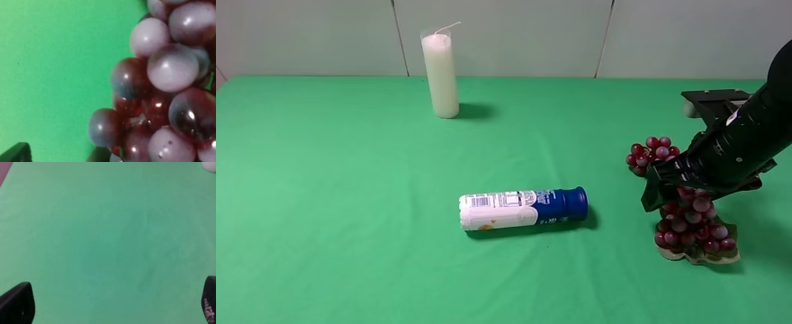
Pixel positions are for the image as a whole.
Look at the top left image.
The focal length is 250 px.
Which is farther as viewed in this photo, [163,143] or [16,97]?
[16,97]

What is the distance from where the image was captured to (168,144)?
11.5cm

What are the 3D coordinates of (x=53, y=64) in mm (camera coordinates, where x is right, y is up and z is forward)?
(-40, 12, 187)

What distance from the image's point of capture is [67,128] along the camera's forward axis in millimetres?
191

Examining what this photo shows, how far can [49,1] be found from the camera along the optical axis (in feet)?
0.599

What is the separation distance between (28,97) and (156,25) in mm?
112

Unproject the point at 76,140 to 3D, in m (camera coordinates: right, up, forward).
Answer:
(-0.024, -0.045, 0.191)

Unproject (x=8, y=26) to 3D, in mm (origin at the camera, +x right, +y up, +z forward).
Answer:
(-71, 39, 187)

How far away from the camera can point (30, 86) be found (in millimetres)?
191

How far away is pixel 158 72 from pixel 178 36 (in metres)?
0.022

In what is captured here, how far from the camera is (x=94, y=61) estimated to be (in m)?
0.184

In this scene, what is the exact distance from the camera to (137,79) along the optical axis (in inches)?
4.91

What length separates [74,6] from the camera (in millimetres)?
181

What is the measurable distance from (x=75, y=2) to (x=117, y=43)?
1.60 inches

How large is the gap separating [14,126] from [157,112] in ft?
0.394

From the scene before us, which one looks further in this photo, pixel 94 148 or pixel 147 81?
pixel 94 148

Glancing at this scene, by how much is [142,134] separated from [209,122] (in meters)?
0.040

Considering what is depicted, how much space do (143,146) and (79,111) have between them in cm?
7.2

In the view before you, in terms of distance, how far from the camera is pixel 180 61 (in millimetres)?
108

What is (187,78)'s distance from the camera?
0.357 feet

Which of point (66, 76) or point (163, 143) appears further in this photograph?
point (66, 76)
